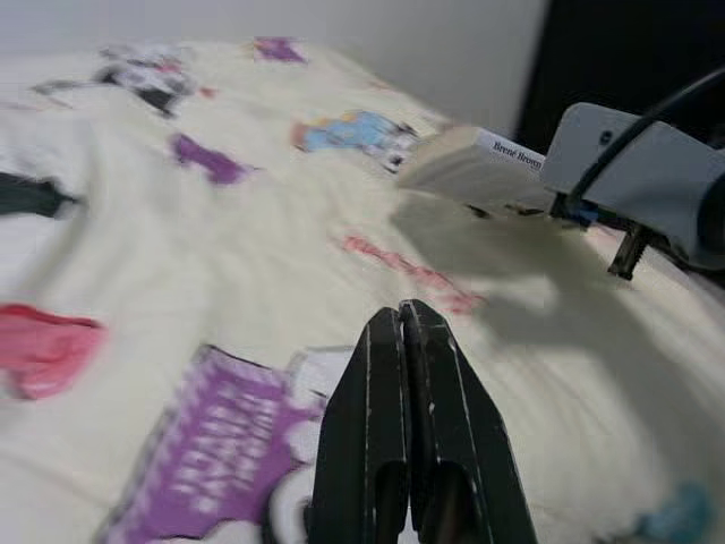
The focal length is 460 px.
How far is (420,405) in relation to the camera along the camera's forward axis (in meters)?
0.074

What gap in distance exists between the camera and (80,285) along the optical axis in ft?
1.093

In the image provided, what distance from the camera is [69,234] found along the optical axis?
1.185ft

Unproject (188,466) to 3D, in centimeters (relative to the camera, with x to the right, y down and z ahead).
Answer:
(-9.5, 9.8, 24.0)

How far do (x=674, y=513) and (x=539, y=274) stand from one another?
209 mm

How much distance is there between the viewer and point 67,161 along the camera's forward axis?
0.443m

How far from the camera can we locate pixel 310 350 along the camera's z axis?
317mm

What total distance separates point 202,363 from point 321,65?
630 mm

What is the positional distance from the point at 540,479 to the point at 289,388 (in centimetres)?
17.5

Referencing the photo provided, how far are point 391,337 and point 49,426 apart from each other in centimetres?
24.6

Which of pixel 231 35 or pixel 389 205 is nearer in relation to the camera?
pixel 389 205

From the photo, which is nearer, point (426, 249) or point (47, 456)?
point (47, 456)

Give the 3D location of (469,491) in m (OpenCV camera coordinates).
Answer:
(0.013, 0.029, 0.063)

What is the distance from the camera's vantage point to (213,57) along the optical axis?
0.754 meters

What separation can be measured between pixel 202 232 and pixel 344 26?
0.666 m

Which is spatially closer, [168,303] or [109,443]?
[109,443]

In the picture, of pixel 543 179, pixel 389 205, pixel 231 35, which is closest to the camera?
pixel 543 179

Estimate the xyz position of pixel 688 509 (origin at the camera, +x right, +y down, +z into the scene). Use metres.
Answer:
(0.241, 0.176, 0.355)

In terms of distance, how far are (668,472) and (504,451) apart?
362 millimetres

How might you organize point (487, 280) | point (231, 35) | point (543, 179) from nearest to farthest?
point (543, 179) → point (487, 280) → point (231, 35)

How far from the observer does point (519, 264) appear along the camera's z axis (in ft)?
1.434

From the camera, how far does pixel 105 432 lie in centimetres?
24.7

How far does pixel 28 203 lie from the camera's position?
369 mm
